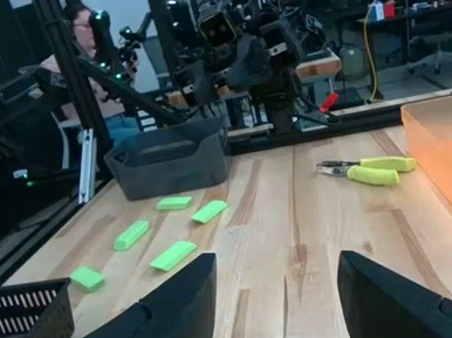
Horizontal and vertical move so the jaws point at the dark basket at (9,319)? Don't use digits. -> Twenty-four centimetres to the left, then seventeen centimetres down
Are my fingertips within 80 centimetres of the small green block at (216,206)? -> Yes
